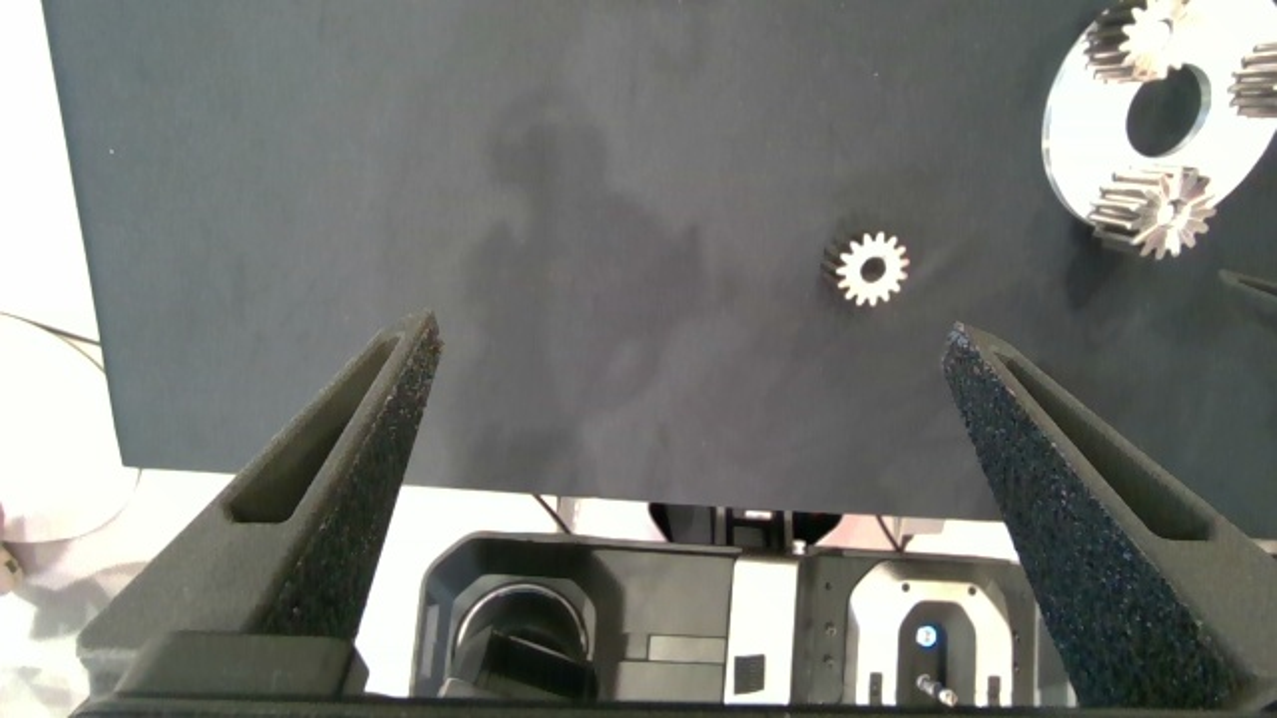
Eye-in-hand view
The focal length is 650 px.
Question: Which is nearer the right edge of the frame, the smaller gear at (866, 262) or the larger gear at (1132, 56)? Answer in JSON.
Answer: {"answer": "the larger gear"}

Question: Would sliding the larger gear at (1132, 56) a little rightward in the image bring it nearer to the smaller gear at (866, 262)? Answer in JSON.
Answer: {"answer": "no"}

